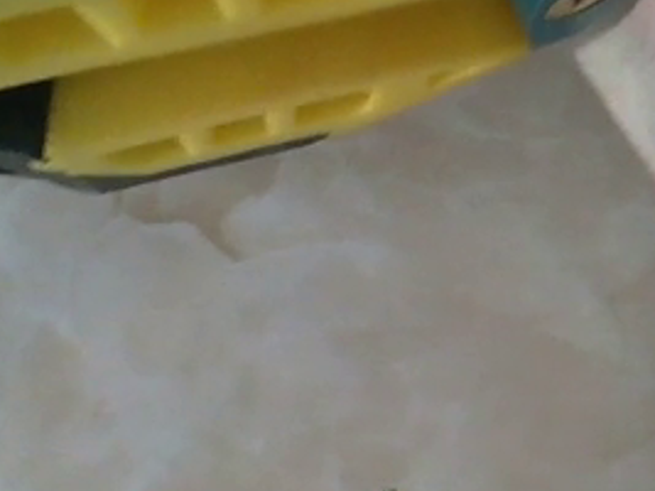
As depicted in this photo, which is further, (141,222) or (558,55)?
(141,222)

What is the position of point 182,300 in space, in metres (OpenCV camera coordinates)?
(-0.029, 0.011, 0.197)

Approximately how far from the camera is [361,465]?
0.536ft

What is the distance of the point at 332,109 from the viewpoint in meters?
0.127

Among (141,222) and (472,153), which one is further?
(141,222)

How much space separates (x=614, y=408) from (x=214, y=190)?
9.7cm

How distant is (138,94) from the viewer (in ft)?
0.378

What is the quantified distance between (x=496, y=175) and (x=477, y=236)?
1.3 centimetres

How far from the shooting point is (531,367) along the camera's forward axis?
159 millimetres

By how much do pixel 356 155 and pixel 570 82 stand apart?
4.3 centimetres

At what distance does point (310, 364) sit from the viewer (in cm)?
17.8

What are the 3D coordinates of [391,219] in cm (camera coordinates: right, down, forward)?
(1.2, -0.5, 18.6)

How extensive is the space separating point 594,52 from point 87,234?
4.88 inches

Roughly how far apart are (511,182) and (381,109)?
0.058m

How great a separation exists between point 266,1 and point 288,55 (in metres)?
0.027

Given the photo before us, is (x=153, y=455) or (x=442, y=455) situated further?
(x=153, y=455)

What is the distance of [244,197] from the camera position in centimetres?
20.4

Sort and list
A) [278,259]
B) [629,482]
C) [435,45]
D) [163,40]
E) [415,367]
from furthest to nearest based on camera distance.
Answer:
[278,259], [415,367], [629,482], [435,45], [163,40]

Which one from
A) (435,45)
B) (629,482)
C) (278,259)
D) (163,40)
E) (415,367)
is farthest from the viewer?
(278,259)

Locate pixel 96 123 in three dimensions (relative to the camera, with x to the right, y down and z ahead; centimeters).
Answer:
(-2.6, -1.3, 11.5)

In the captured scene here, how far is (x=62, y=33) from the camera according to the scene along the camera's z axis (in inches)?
3.37

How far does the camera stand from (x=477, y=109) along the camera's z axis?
190 millimetres

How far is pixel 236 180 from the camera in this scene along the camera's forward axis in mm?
207
